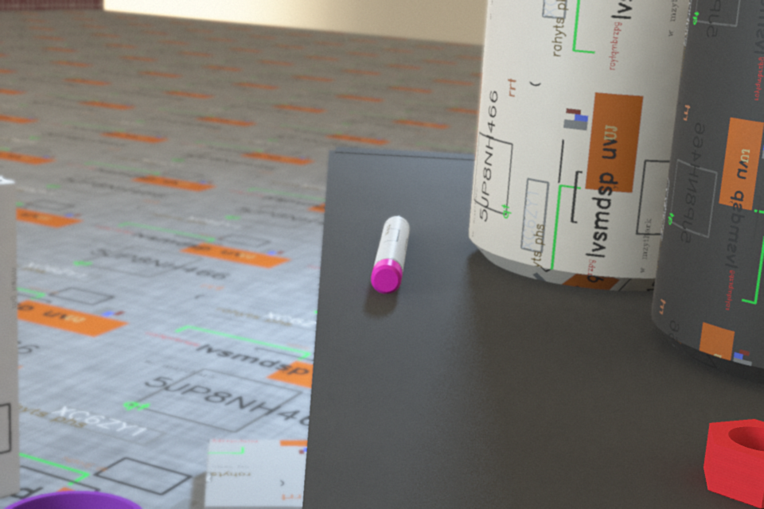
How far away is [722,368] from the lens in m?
0.307

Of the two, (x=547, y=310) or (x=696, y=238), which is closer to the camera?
(x=696, y=238)

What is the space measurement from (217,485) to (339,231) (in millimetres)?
336

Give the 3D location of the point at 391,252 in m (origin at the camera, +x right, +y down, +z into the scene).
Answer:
(0.003, -0.001, 0.374)

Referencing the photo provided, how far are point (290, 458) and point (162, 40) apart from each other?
3.673 metres

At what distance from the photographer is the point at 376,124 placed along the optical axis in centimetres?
248.3

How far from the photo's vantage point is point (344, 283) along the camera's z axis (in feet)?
1.215

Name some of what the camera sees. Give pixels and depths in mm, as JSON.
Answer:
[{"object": "pen", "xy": [391, 256], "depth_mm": 369}]

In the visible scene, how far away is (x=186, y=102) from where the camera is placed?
2.628 meters

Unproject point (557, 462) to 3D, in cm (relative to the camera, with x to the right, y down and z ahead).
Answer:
(3.6, 4.3, 24.7)

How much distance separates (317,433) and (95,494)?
0.303 m

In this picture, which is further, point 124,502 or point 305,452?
point 305,452

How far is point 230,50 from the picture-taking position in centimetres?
401.3

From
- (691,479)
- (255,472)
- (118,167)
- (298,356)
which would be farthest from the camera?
(118,167)

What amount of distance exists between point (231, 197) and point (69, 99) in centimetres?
104.7

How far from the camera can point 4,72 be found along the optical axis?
2975 mm

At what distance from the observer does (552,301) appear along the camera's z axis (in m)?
0.365

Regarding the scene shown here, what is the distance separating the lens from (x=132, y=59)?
11.523 ft
